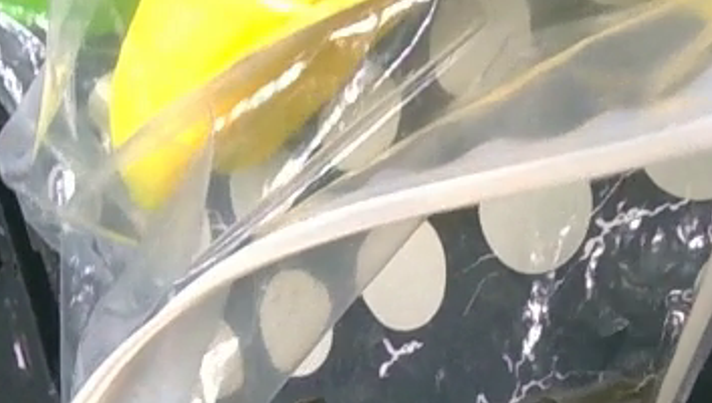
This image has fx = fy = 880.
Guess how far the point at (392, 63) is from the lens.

The point at (392, 63) lies at roughly 15.2cm from the camera.

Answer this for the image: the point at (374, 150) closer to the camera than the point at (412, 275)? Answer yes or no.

Yes

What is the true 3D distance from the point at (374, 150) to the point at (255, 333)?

The vector from the point at (374, 150) to the point at (255, 333) has a length of 5.5cm.

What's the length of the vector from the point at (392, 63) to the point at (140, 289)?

The point at (392, 63) and the point at (140, 289) sit about 7.1cm from each other.

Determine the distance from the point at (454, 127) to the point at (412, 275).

From the point at (454, 127) to the point at (412, 275) it is 7.6cm.

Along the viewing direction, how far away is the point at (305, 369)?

From the look of it, the point at (305, 369) is 23.9cm from the camera.

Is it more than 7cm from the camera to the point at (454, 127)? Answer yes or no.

Yes

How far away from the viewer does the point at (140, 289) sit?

The photo places the point at (140, 289) at a depth of 18.1cm.

